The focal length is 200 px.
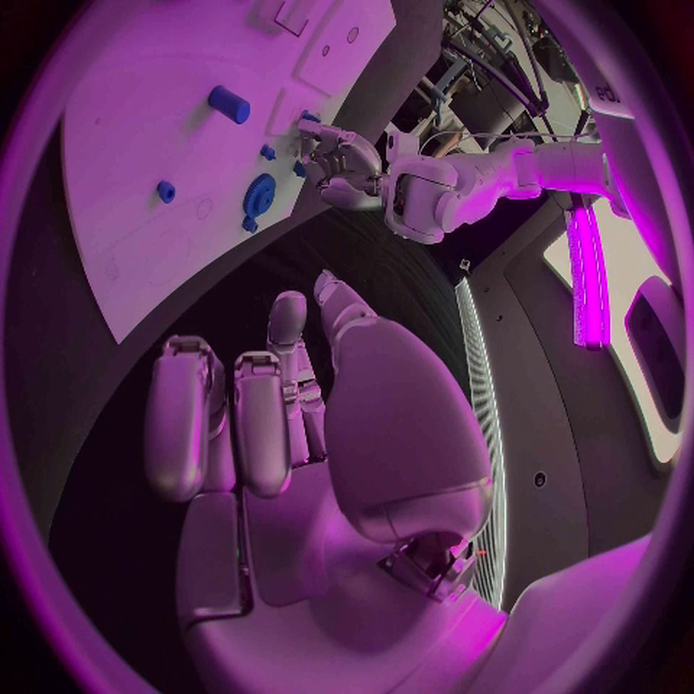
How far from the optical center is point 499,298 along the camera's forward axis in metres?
1.764

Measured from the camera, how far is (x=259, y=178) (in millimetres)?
218

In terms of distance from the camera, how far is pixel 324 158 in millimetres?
232

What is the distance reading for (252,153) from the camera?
0.178 m

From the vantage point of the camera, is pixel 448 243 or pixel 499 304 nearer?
pixel 499 304

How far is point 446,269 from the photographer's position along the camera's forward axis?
248.6 centimetres

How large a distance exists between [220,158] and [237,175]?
1.70 inches

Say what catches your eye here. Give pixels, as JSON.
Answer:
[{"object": "board", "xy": [143, 233]}]

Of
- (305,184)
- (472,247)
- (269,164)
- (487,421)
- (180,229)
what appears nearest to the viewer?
(180,229)

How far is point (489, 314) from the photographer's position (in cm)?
179.9

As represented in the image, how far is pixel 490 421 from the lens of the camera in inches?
46.58

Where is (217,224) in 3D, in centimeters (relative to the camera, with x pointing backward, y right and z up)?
(-20.9, -16.5, 13.1)

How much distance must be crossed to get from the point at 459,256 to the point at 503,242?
0.815 meters

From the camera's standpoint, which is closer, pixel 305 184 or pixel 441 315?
pixel 305 184

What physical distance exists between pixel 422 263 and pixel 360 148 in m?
2.158

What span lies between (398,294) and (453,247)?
1.689 metres

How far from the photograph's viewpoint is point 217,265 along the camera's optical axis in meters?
0.278

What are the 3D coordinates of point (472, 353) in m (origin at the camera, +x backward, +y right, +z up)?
(-1.736, 1.336, -0.053)
